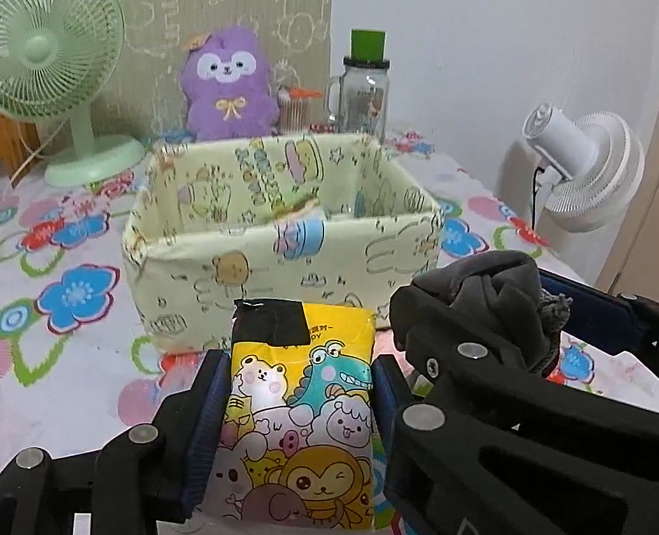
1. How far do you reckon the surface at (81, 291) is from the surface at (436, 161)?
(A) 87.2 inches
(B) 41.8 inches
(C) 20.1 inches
C
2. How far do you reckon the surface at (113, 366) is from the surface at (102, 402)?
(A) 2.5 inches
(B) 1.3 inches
B
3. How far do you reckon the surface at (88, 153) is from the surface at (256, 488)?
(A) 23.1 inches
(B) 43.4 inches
A
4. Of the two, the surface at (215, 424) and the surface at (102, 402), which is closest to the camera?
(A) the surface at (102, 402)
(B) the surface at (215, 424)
B
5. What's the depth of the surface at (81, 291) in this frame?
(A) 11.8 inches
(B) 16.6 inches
A
